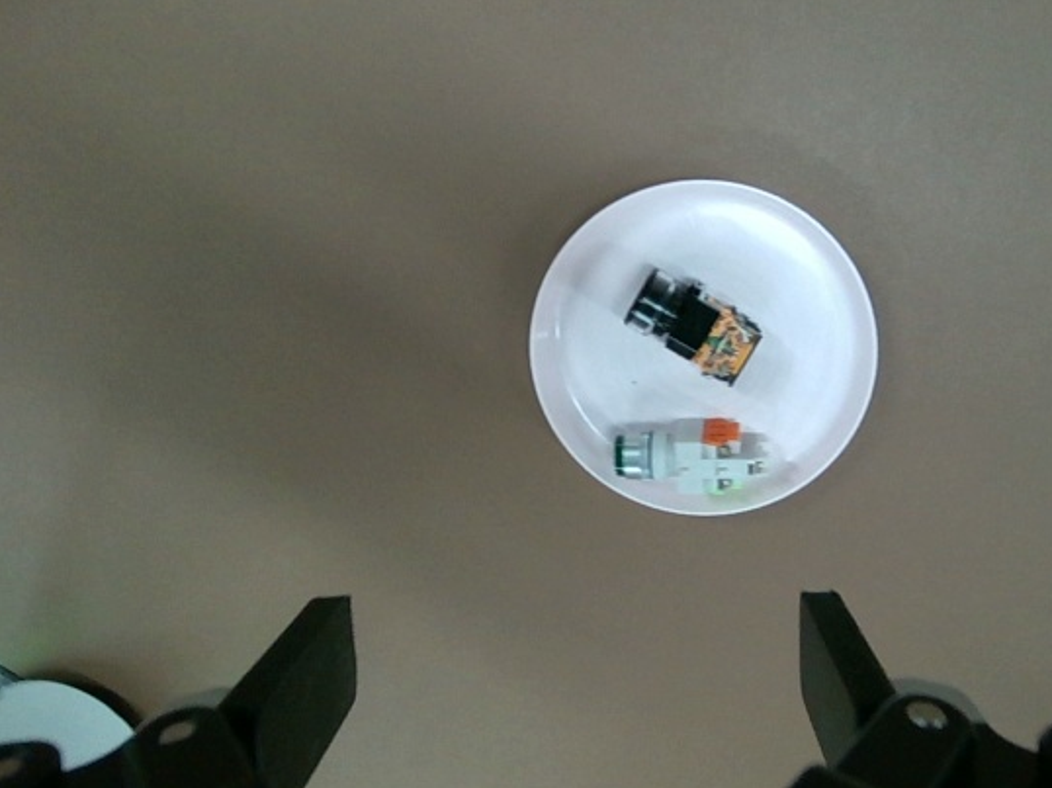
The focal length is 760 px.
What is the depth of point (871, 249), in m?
0.399
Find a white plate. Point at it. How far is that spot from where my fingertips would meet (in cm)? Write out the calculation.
Where the fingertips would meet: pixel (576, 607), depth ≈ 16.4 cm
White plate: pixel (607, 378), depth ≈ 42.8 cm
Ahead = object depth − fingertip depth = 42.8 − 16.4 = 26.4 cm
Right of the fingertips ≈ 0.0 cm
Down from the fingertips ≈ -3.3 cm
Total distance = √(ahead² + right² + down²) = √(26.4² + 0.0² + (-3.3)²) = 26.6 cm
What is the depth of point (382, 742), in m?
0.509
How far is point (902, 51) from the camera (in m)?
0.377
